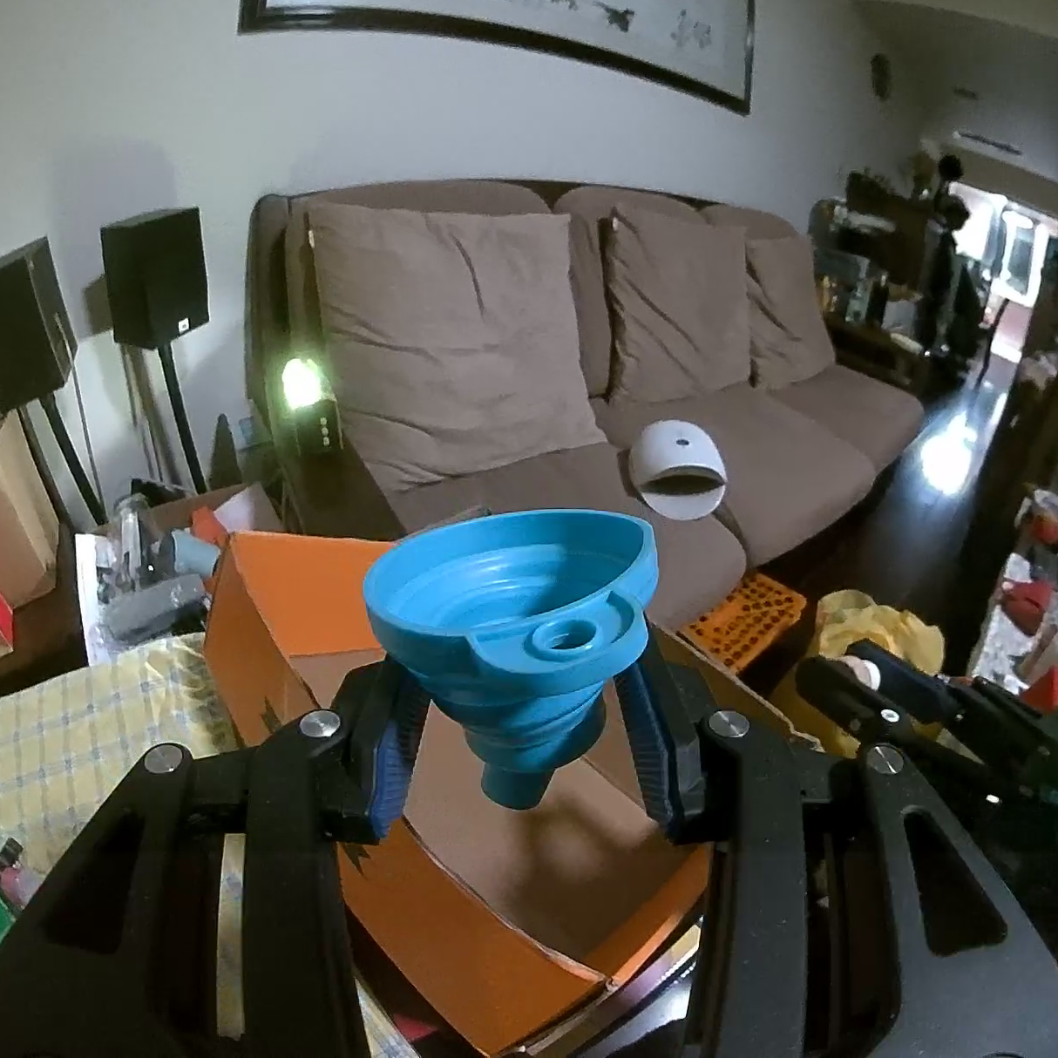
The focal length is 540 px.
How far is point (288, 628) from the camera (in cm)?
33.4
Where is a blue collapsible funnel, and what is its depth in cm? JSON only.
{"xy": [528, 572], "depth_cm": 12.7}
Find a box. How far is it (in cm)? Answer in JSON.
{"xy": [577, 883], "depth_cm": 26.2}
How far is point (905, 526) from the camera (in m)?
1.68
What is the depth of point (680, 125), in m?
1.39
